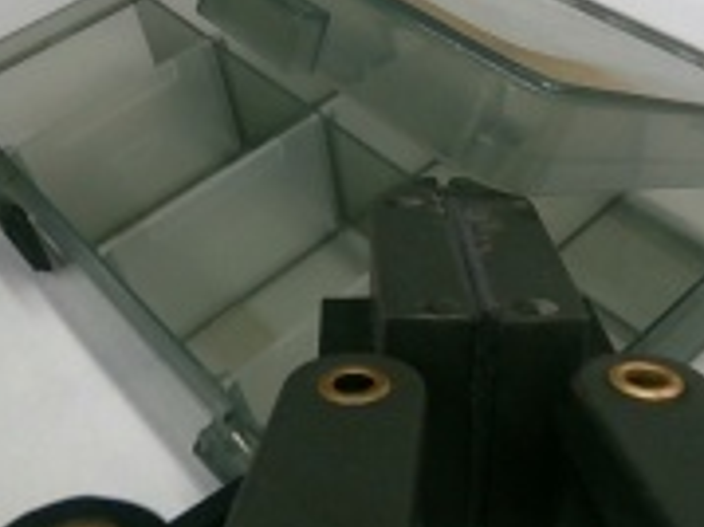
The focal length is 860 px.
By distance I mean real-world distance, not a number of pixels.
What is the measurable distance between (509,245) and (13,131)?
0.688 feet

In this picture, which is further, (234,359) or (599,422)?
(234,359)

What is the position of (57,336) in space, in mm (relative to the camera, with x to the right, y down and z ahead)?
(-78, 19, 229)

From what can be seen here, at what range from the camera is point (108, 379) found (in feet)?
0.714

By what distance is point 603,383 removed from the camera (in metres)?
0.073

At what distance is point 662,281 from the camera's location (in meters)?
0.216

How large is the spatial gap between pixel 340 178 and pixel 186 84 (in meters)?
0.053

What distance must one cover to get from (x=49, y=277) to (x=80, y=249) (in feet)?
0.190

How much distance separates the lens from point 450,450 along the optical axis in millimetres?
81

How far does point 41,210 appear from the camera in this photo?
0.205 meters

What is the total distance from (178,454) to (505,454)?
136mm

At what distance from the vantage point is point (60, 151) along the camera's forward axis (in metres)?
0.225

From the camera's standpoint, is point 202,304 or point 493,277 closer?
point 493,277

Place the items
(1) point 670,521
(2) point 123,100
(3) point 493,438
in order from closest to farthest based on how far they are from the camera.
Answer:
(1) point 670,521 → (3) point 493,438 → (2) point 123,100

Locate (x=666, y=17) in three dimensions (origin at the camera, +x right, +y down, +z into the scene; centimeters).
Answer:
(10.7, -8.3, 28.7)

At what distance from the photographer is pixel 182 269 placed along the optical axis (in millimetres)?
206

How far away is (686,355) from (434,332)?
10.1 cm

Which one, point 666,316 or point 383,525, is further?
point 666,316

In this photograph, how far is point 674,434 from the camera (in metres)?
0.066

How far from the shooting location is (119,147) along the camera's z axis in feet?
0.776

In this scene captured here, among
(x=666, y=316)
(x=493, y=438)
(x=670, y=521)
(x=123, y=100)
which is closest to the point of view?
(x=670, y=521)

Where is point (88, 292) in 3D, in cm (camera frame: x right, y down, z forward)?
(-7.2, 0.8, 23.7)

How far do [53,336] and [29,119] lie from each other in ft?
0.238
